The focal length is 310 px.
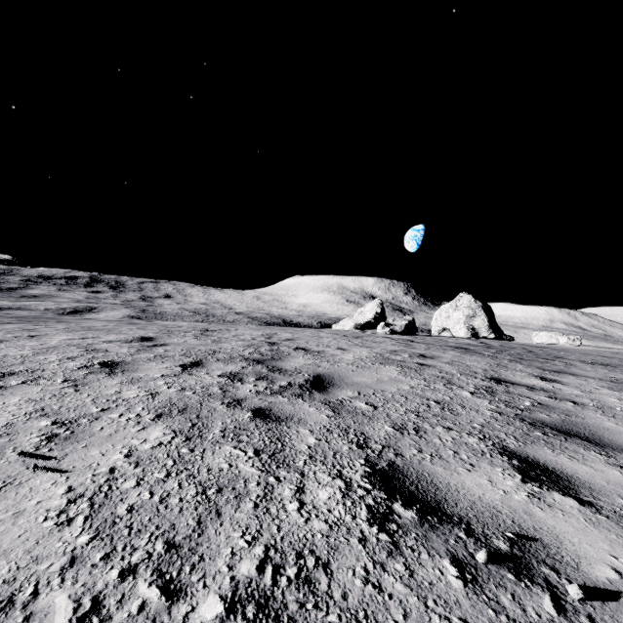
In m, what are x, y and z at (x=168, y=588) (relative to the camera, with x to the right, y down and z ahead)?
(-0.49, 0.96, 1.07)

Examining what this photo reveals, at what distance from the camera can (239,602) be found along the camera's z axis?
1040 mm

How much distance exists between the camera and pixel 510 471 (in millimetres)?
2032

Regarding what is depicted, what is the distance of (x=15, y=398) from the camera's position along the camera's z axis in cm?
276

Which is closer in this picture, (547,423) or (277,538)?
(277,538)

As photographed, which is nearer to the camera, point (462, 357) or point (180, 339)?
point (462, 357)

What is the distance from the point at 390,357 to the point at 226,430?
16.1 ft

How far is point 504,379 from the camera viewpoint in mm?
5125

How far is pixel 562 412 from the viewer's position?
11.4 ft

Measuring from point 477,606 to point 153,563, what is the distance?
1.17 m

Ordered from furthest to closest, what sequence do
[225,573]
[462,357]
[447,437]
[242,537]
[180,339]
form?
[180,339] → [462,357] → [447,437] → [242,537] → [225,573]

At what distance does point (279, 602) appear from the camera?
105 cm

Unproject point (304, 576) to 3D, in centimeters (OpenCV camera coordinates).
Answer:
(-3, 98, 115)

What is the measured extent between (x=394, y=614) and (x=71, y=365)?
4542 mm

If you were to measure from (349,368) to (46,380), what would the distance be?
389cm

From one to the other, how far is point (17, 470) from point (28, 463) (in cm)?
7

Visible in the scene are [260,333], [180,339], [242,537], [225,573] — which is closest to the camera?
[225,573]

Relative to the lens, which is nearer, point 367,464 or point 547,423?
point 367,464

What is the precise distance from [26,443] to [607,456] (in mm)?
4102

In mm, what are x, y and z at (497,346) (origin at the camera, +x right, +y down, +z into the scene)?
(8039, 1540, 13494)

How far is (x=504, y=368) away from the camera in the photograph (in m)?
6.15

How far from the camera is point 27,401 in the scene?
2701 millimetres

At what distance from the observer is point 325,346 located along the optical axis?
8356 mm
